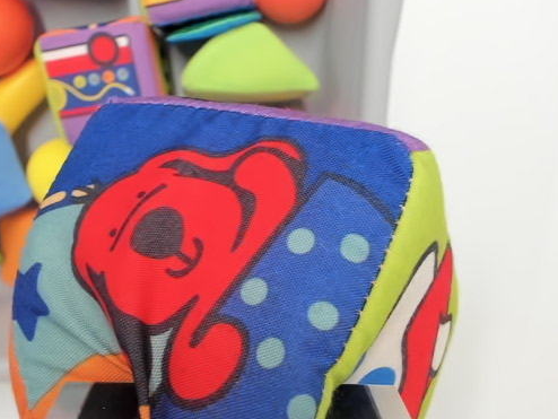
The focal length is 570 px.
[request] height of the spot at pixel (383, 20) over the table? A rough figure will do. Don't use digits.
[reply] One hundred eleven millimetres.
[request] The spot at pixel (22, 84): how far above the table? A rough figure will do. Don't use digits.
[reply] Twenty-one millimetres.
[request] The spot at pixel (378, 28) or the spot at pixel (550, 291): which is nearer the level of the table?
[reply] The spot at pixel (550, 291).
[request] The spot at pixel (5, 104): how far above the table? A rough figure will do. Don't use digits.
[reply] Twenty-four millimetres.
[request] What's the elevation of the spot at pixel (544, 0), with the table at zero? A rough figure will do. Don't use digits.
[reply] Zero millimetres.
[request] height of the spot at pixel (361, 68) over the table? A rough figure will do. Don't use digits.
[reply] Ninety-nine millimetres.
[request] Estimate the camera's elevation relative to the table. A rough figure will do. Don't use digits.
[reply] Five hundred four millimetres.
